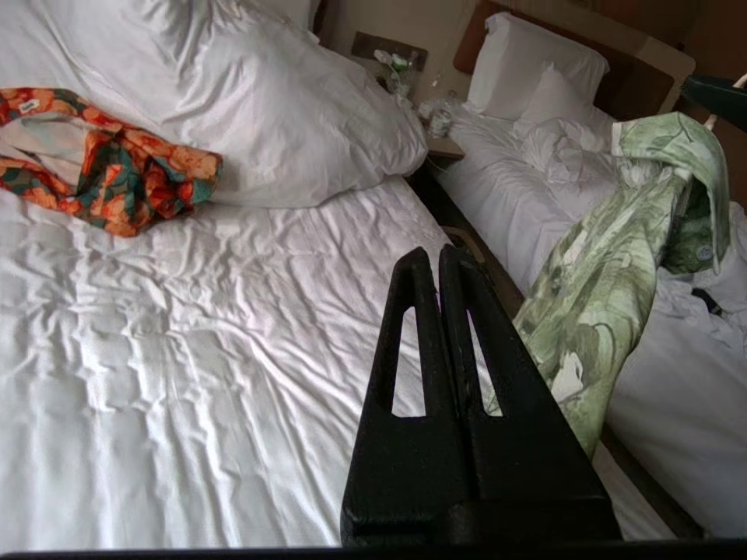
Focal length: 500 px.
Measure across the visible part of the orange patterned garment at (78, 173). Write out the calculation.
Real span ≈ 20.3 cm
Endpoints: (62, 211), (105, 112)
Span in the image = √((105 - 62)² + (211 - 112)²) = 108 px
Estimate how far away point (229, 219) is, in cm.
104.1
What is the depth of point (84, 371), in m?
0.668
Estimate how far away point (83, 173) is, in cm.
86.2
